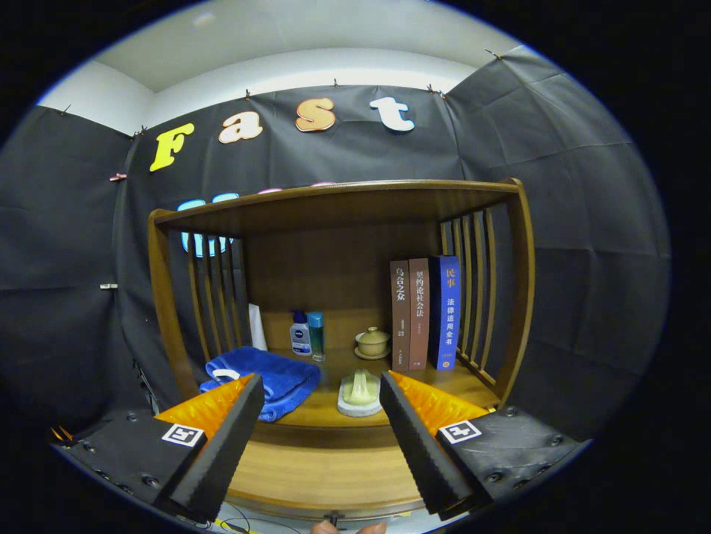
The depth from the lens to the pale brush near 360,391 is 338mm.
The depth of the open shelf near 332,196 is 296mm.
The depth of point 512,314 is 307mm.
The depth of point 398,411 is 98mm.
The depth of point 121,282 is 795mm.
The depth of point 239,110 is 901mm.
